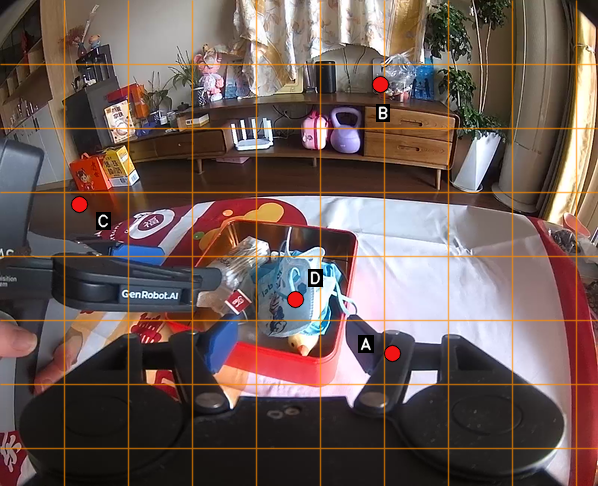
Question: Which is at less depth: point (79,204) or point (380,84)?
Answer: Point (380,84)

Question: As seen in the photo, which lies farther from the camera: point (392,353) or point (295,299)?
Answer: Point (295,299)

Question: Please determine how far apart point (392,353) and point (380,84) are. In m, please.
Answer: ~1.7 meters

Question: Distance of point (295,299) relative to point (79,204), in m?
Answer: ~2.4 meters

